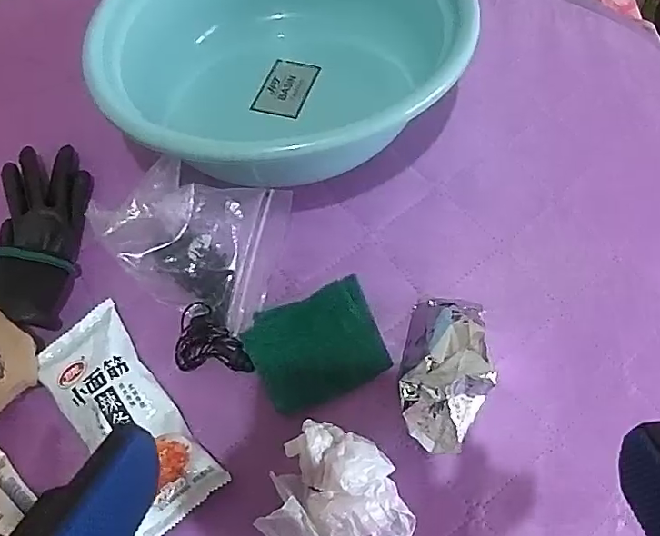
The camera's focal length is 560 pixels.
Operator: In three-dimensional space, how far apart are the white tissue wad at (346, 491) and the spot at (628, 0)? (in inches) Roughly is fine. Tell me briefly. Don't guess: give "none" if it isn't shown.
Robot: ~23 in
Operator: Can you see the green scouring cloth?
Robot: Yes
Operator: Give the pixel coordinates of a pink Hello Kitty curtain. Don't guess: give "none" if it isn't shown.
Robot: none
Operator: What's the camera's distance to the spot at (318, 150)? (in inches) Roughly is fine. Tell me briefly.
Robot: I'd estimate 11 in.
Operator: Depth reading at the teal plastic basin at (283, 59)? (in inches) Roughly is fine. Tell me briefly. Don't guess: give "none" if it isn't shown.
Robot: I'd say 17 in.
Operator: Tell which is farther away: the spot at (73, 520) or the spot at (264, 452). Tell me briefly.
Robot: It would be the spot at (264, 452).
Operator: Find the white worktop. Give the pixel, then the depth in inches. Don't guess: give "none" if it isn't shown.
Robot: none
